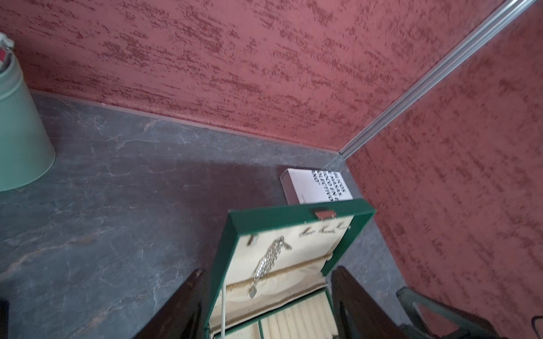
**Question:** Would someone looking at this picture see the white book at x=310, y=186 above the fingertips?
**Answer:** yes

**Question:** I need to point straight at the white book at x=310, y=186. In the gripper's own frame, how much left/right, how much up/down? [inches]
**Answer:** right: 4.3 inches, then down: 7.3 inches

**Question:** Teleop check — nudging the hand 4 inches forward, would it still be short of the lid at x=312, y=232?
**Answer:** yes

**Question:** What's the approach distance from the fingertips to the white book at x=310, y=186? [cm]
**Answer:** 37.6 centimetres

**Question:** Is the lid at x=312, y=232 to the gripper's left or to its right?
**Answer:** right

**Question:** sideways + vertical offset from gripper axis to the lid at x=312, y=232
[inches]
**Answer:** right: 2.4 inches, then down: 4.5 inches

